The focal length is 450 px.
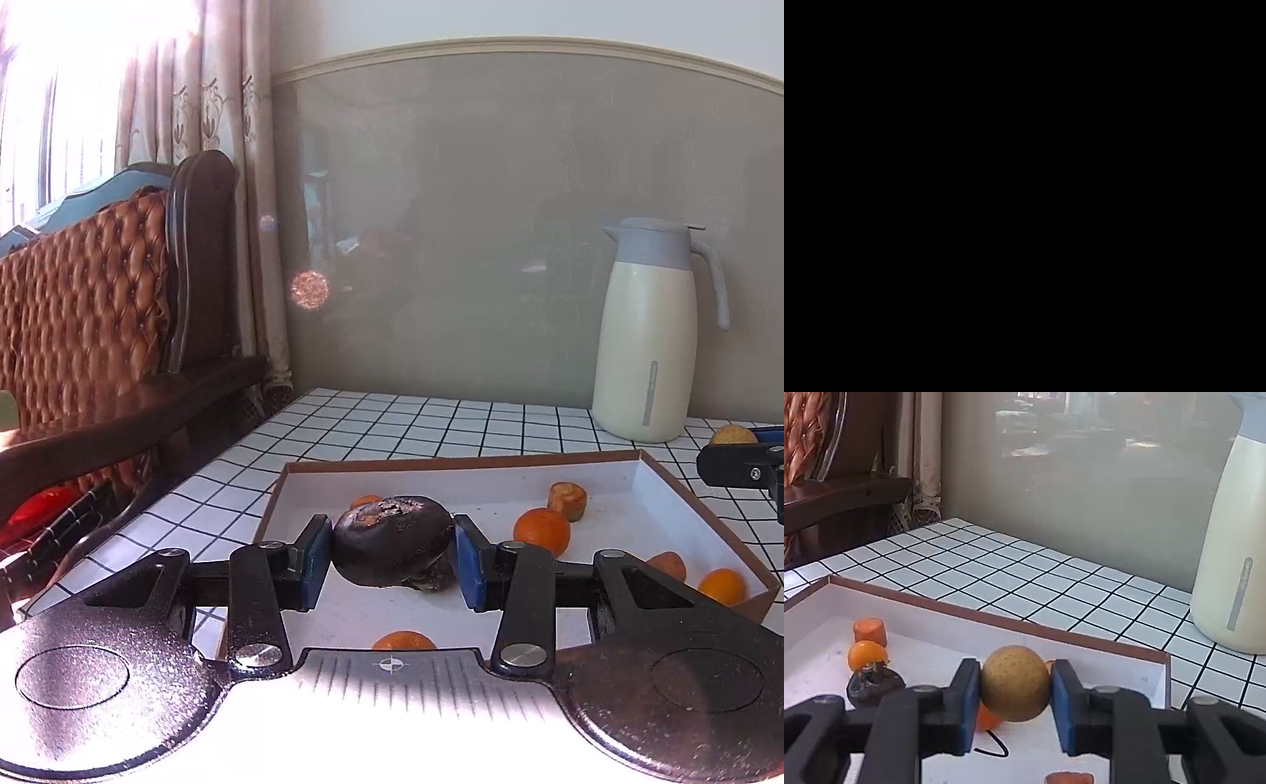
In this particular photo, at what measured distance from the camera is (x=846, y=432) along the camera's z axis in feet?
2.152

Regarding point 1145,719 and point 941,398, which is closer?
point 1145,719

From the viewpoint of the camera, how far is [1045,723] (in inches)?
13.20

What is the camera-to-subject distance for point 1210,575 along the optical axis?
17.70 inches

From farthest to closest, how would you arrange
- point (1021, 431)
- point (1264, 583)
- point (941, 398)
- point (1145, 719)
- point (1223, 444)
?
point (941, 398) → point (1021, 431) → point (1223, 444) → point (1264, 583) → point (1145, 719)

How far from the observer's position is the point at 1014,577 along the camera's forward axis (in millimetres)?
572

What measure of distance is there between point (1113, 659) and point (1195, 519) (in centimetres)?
29.0

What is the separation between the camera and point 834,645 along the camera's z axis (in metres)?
0.394

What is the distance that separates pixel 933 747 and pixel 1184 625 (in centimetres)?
44.4

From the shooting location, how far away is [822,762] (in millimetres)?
72

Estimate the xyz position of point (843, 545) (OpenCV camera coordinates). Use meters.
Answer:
(-0.294, -0.066, 0.695)

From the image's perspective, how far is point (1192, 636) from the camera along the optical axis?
470 millimetres

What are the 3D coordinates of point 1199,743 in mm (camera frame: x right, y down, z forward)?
(34, 31, 80)

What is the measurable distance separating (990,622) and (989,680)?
259 mm

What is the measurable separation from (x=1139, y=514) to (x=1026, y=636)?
31.2 cm

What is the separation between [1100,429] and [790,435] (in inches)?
20.45

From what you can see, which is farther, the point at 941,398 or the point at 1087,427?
the point at 941,398

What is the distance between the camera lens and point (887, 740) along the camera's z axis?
7.5cm

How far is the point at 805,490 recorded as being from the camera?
0.619 metres

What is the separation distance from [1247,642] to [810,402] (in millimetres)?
729

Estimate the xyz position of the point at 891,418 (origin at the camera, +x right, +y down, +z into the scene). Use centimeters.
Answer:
(-23.6, -30.0, 74.0)

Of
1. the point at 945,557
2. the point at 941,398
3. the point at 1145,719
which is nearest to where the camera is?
the point at 1145,719
